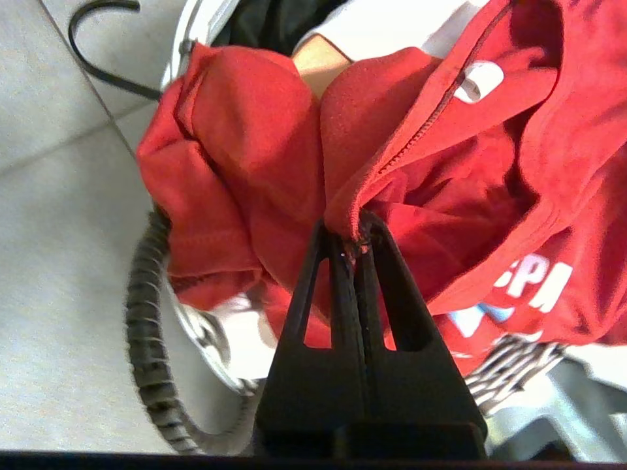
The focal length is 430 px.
Operator: Compute the depth of pixel x=48, y=373 in camera coordinates.
Robot: Approx. 0.502m.
Operator: Which is farther from the spot the photo was taken from, pixel x=419, y=168 or pixel x=614, y=175?
Robot: Pixel x=614, y=175.
Operator: Estimate the camera's range to pixel x=577, y=390.
Robot: Approx. 0.515m.
Operator: What's the z-distance of pixel x=273, y=320 from the camera?
Robot: Approx. 0.227m.
